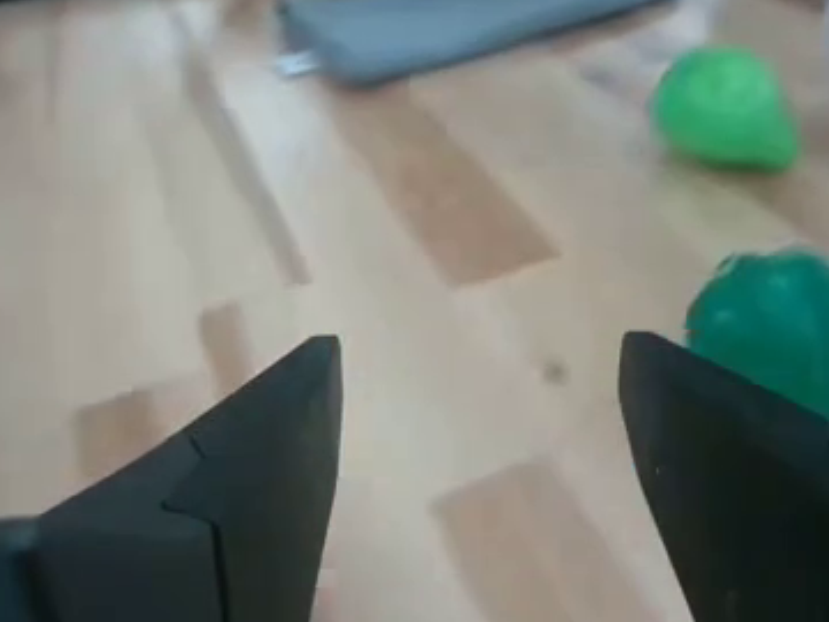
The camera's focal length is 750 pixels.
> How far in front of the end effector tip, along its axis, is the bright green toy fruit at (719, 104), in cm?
20.7 cm.
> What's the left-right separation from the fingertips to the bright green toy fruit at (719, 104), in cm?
Right: 11.4 cm.
